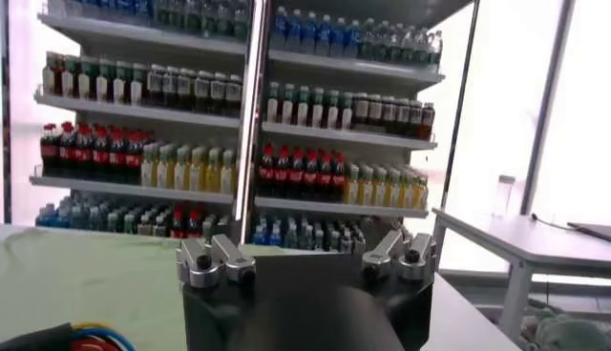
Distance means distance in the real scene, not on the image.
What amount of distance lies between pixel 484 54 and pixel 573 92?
73.4 cm

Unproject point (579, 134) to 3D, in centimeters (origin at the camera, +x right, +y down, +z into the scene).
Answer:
(197.6, -32.4, 228.9)

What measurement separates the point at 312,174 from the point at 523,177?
1753 mm

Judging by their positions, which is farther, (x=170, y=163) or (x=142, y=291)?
(x=170, y=163)

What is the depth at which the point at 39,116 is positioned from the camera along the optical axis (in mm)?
2013

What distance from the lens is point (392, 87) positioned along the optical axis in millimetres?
1832

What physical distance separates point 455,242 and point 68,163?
244.4 centimetres

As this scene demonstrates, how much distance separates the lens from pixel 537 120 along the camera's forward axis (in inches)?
88.72

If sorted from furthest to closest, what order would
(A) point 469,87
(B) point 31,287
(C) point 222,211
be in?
(A) point 469,87
(C) point 222,211
(B) point 31,287

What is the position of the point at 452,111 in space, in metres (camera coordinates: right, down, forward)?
(0.961, -0.456, 2.106)

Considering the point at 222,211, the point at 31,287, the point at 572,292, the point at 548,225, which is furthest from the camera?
the point at 572,292

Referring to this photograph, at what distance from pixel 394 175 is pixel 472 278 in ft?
4.64

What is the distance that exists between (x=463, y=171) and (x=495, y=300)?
38.36 inches

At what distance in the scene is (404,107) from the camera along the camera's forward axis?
62.02 inches

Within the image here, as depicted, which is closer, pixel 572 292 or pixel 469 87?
pixel 469 87

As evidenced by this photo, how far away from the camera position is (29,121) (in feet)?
6.60

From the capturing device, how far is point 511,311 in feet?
3.16

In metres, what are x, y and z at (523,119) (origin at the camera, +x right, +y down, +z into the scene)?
(1.537, -0.427, 2.249)

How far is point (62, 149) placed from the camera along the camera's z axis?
1.41 m

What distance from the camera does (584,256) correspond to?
966 millimetres

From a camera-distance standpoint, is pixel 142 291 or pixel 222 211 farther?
pixel 222 211

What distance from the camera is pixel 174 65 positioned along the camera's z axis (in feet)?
5.64

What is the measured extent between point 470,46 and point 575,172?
1618mm
